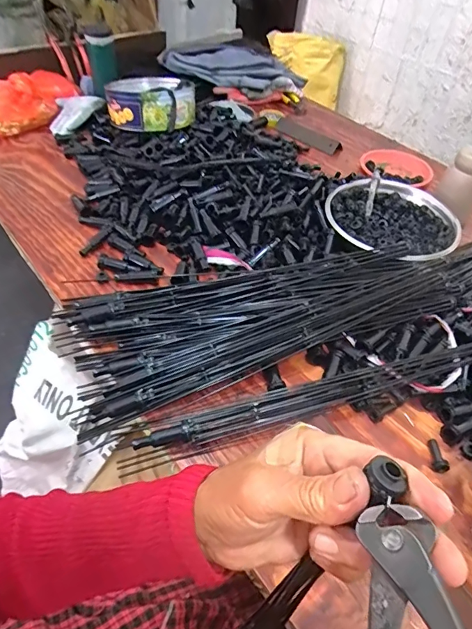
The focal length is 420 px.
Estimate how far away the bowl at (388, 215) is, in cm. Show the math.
Edges: (324, 203), (461, 236)
Actual size ≈ 24.5 cm
Apparent size = √((461 - 324)² + (236 - 203)²) = 141 px
Depth = focal length × actual size / apparent size = 420 × 24.5 / 141 = 73.0 cm
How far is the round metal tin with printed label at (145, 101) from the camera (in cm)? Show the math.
Edges: (106, 103), (195, 103)
Actual size ≈ 19.6 cm
Apparent size = 195 - 106 = 89 px
Depth = focal length × actual size / apparent size = 420 × 19.6 / 89 = 92.5 cm
